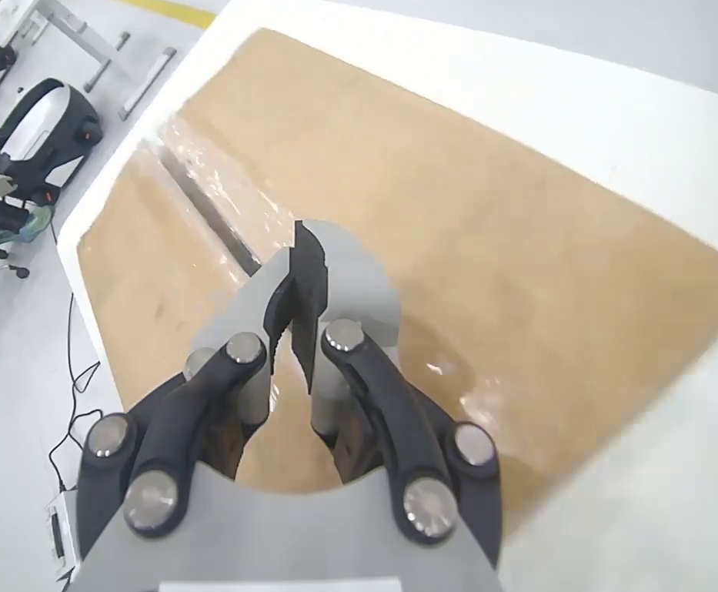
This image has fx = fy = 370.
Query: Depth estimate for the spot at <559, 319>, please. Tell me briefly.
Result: 13.2 cm, roughly.
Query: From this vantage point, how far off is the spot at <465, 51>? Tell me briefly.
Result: 36.4 cm or so.
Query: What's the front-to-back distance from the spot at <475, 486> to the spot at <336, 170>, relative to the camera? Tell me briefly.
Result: 11.2 cm farther.
